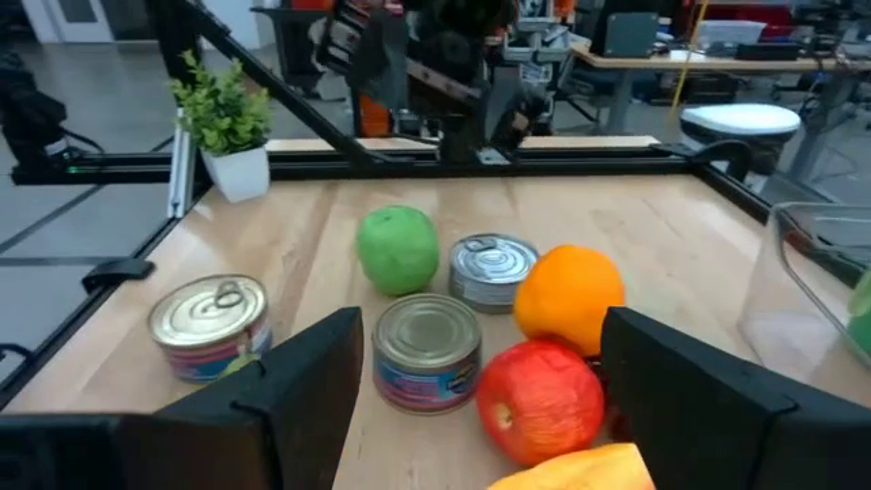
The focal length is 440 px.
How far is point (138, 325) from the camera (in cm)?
38.2
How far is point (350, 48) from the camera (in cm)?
31.9
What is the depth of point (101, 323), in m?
0.385
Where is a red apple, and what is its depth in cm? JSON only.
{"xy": [539, 399], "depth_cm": 24.1}
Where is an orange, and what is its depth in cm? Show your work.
Pixel: (569, 290)
Edges: (557, 335), (587, 249)
Apparent size = √((587 − 557)² + (335 − 249)²) = 91 px
True size ≈ 5.9 cm
Depth = focal length × true size / apparent size = 440 × 5.9 / 91 = 28.5 cm
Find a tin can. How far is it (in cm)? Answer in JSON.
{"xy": [207, 320], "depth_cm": 32.8}
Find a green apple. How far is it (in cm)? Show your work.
Pixel: (398, 237)
Edges: (357, 250), (438, 250)
Apparent size = 438 − 357 = 81 px
True size ≈ 7.4 cm
Depth = focal length × true size / apparent size = 440 × 7.4 / 81 = 40.2 cm
